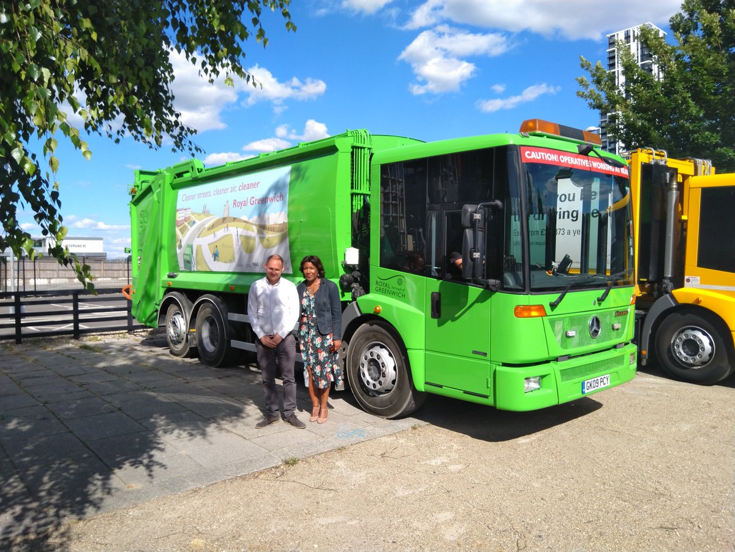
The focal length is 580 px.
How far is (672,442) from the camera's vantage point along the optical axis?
559cm

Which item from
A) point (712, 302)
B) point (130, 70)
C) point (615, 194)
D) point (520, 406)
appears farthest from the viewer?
point (712, 302)

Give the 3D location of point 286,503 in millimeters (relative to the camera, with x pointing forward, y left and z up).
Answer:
(4254, 589, -1663)

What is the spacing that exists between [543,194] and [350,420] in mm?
3070

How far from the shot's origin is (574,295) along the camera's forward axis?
552cm

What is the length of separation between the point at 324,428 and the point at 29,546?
291 centimetres

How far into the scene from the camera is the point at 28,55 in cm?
275

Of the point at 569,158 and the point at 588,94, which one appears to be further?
the point at 588,94

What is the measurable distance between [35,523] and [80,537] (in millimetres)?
408

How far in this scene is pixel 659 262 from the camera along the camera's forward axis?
8508 mm

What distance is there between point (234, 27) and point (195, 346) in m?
6.45

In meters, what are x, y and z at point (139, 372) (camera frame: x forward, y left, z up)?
(8.86, 3.47, -1.47)

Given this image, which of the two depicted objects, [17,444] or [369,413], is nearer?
[17,444]

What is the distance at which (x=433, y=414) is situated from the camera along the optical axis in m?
6.54

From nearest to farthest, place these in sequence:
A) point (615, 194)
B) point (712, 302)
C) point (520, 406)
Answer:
1. point (520, 406)
2. point (615, 194)
3. point (712, 302)

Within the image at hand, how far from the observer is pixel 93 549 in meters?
3.59

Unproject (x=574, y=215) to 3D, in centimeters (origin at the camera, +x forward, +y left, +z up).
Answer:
(566, -201, 59)

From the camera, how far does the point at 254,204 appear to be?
805cm

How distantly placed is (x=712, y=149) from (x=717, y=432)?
8.50 metres

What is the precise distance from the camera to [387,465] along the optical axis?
5.02m

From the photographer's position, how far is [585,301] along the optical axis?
18.5ft

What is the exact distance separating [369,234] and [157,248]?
533 cm

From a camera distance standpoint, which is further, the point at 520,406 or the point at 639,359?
the point at 639,359
